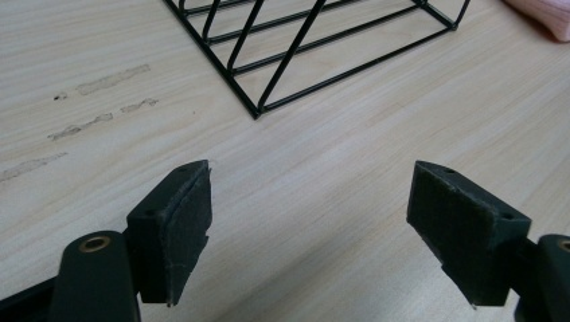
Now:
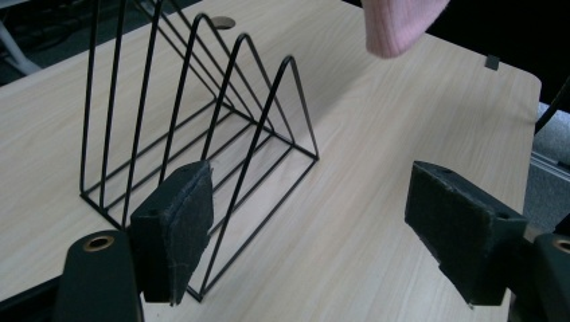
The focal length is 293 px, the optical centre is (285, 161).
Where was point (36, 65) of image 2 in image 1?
out of view
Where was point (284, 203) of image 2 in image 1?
[399, 56]
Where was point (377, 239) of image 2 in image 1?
[529, 140]
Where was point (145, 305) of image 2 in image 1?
[182, 96]
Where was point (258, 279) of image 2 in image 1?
[345, 123]
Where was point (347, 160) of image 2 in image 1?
[496, 42]
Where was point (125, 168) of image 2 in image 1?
out of view
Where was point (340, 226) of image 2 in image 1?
[476, 107]
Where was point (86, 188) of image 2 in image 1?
out of view
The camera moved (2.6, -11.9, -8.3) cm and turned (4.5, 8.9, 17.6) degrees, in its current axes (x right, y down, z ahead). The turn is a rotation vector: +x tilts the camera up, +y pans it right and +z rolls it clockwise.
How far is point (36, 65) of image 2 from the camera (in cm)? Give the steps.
Match in image 1: out of view, so can't triangulate
Depth: about 140.2 cm
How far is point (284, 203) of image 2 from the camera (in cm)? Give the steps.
Match in image 1: (399, 56)
Lens distortion: small
With the camera's turn undone = (399, 56) rotated by (-4.5, -8.9, -17.6) degrees = (317, 64)
Parallax in y = 64 - 203 = -139 px
Pixels from centre = 64 - 161 = -97 px
Depth = (focal length * move down - pixels from centre * move ahead) / parallax = (293 * (-11.9) - (-97) * (-8.3)) / (-139) = (-3486.7 - 805.1) / (-139) = -4291.8 / (-139) = 30.9 cm
